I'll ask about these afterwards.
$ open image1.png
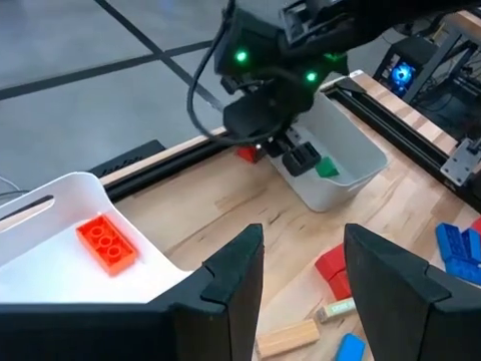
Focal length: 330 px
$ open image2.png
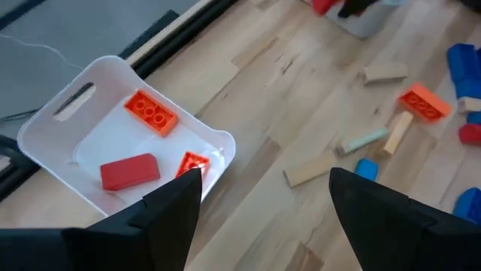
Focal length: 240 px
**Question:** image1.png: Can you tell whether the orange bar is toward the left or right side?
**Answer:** left

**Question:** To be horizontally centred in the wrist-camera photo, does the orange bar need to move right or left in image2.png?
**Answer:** left

